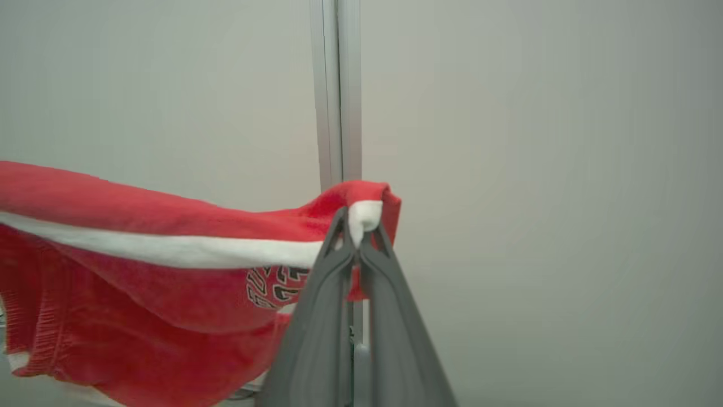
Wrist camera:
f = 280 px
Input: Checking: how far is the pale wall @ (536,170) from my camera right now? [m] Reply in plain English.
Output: It's 0.392 m away.
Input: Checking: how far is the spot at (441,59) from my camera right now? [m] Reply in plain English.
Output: It's 0.376 m away.
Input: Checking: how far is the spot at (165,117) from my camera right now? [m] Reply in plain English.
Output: It's 0.487 m away.
